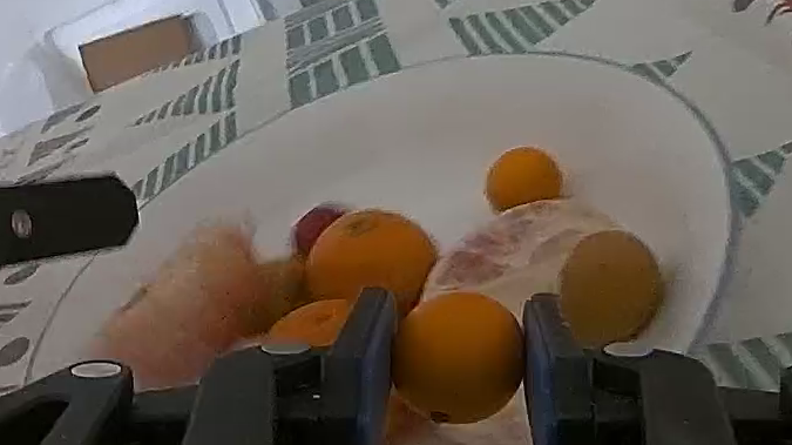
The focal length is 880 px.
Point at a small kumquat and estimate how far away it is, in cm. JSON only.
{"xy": [520, 174], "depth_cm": 26.0}
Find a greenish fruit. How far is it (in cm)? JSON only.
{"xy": [611, 283], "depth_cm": 20.4}
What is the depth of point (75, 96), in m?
1.641
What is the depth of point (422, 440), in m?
0.204
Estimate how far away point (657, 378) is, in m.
0.091
